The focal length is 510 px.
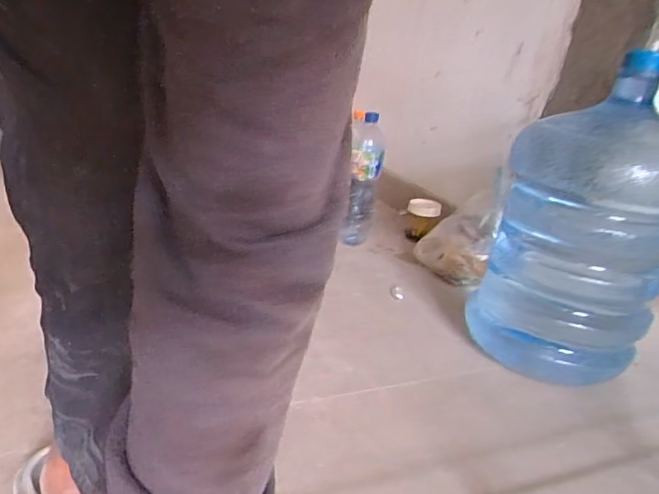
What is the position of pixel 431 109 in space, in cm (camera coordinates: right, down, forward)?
(26.0, -35.5, 137.7)

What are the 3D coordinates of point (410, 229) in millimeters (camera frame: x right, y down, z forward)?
(201, -43, 1332)

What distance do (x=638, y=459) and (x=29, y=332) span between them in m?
0.94

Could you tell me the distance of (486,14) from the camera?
1159 mm

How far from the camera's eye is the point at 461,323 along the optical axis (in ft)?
3.15

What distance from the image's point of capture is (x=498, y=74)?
119.4cm

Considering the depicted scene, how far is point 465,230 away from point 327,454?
74.0cm

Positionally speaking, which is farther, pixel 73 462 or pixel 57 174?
pixel 73 462

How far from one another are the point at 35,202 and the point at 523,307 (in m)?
0.74

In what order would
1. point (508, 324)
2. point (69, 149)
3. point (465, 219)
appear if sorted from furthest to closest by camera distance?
point (465, 219) > point (508, 324) > point (69, 149)

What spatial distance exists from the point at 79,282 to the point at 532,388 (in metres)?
0.73

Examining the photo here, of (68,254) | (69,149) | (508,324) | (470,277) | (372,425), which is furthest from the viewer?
(470,277)

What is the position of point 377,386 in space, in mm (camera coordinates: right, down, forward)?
(68, 206, 749)

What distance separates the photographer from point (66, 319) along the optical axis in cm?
30.0

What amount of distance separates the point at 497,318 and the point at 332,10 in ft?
2.58

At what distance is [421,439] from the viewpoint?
68.7cm

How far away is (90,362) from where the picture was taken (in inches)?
12.86

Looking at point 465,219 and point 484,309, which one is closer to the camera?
point 484,309

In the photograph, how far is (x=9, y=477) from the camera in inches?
21.01

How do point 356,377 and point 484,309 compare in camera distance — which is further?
point 484,309

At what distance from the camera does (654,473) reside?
676 mm

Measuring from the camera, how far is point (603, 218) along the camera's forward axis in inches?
28.71

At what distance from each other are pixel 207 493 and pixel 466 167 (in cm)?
117.2
